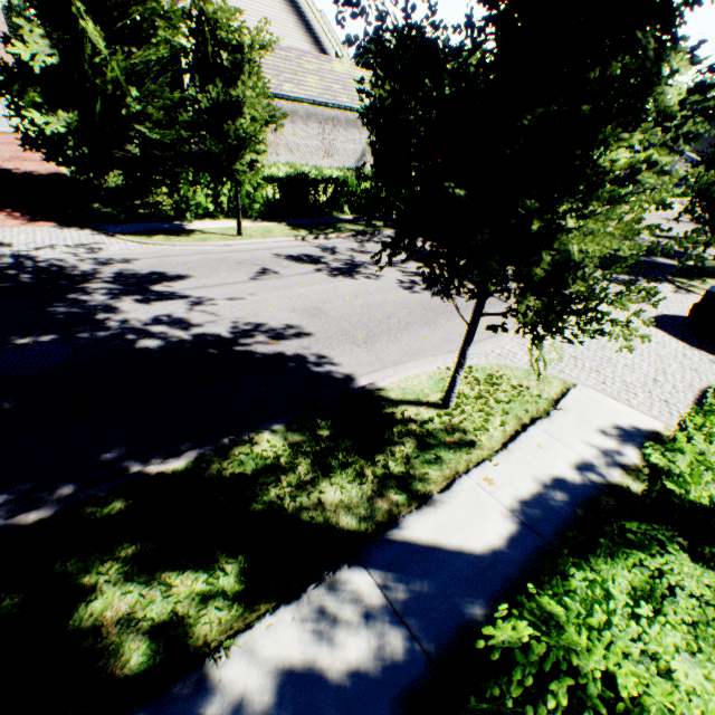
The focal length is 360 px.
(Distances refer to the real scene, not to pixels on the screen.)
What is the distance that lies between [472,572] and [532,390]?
3736mm

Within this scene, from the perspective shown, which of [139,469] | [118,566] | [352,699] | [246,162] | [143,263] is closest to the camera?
[352,699]

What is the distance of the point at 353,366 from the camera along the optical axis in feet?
21.4

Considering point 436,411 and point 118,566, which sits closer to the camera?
point 118,566

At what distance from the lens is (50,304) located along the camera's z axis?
7.30 meters

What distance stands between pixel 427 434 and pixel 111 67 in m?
14.2

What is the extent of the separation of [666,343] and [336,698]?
1024 centimetres

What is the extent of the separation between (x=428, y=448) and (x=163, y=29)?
15925 millimetres

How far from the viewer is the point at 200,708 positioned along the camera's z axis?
2451mm

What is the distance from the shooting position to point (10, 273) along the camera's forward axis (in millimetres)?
8367

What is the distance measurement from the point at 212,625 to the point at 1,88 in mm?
15957

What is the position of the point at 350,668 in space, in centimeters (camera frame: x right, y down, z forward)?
(-6, 237, 272)

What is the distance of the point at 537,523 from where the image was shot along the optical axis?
398cm

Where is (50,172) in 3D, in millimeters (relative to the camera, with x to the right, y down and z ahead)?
(-14006, -8445, 16328)

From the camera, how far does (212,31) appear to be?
9477 mm

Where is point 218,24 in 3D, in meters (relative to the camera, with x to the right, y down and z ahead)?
(-3.68, -8.83, 9.46)

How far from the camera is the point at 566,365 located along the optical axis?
724 cm

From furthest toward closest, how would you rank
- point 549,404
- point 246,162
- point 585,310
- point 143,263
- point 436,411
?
point 246,162 → point 143,263 → point 549,404 → point 436,411 → point 585,310

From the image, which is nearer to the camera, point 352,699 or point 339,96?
point 352,699

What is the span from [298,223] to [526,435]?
44.4 ft

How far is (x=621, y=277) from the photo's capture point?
45.3 feet

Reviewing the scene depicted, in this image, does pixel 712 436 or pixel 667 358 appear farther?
pixel 667 358

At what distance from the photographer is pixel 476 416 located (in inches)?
215
